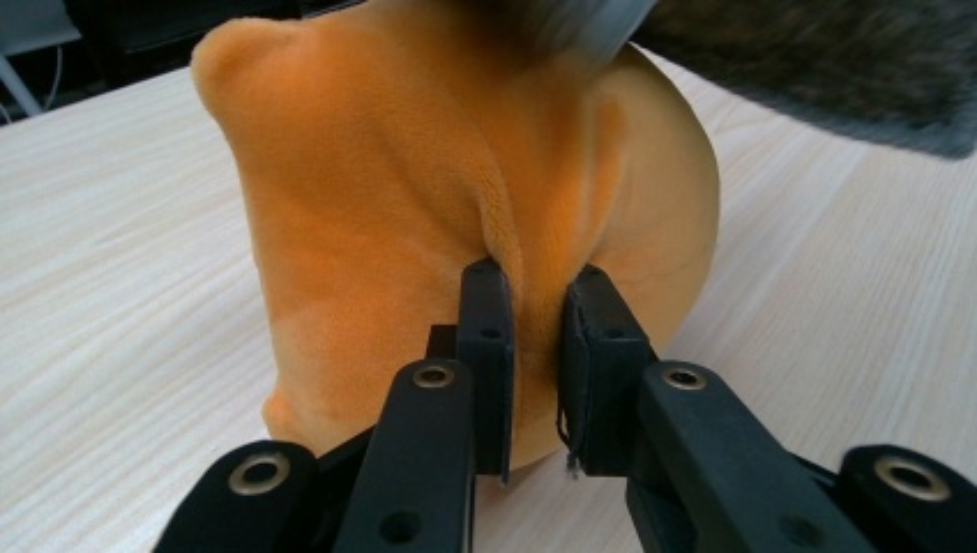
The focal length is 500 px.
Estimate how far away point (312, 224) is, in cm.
12.6
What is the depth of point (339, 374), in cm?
11.3
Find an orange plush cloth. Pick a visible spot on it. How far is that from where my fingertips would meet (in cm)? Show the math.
Where the fingertips would meet: at (531, 309), depth ≈ 11.4 cm
Orange plush cloth: at (438, 150), depth ≈ 11.6 cm
Forward = object depth - fingertip depth = 11.6 - 11.4 = 0.2 cm
Right of the fingertips ≈ -2.1 cm
Down from the fingertips ≈ -3.7 cm
Distance = sqrt(forward^2 + right^2 + down^2) = sqrt(0.2^2 + (-2.1)^2 + (-3.7)^2) = 4.3 cm
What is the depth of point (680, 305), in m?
0.145
